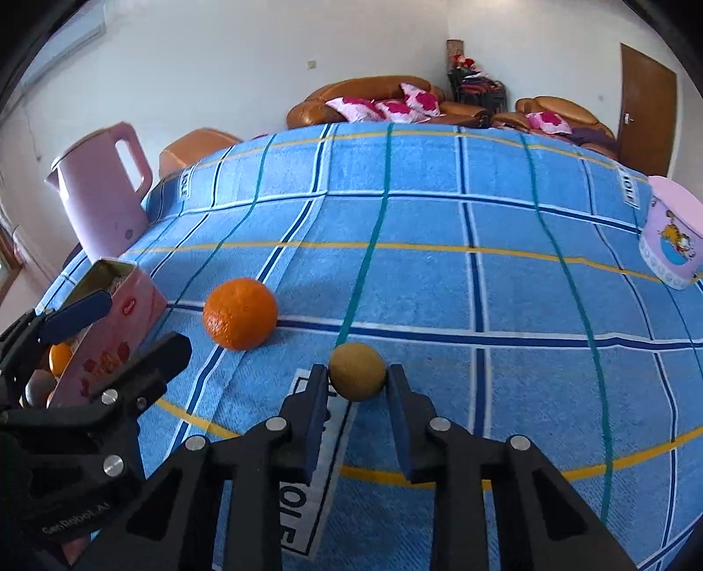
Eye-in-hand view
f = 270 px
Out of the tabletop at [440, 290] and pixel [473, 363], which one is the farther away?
The tabletop at [440, 290]
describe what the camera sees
A black gripper holds a small round brown object over a table with a blue checked cloth, with an orange and pink containers nearby and brown sofas behind.
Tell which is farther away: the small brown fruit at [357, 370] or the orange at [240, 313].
The orange
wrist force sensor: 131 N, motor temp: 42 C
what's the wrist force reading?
The wrist force sensor reads 131 N.
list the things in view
gripper, round brown object, orange, pink pitcher, pink box, pink cup, blue cloth, sofas, cushions, door
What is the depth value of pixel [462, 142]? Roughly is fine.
Around 9 inches
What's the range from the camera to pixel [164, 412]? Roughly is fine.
Around 5 inches
